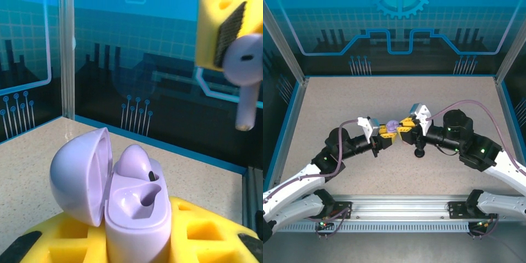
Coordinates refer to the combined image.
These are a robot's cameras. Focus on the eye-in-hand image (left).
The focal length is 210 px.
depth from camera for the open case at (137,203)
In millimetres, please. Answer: approximately 68 mm
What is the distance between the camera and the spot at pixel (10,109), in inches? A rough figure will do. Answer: approximately 27 in
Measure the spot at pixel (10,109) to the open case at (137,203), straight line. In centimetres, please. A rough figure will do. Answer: approximately 74 cm
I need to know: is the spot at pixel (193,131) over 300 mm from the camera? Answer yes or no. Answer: yes
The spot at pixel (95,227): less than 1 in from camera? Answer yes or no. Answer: no
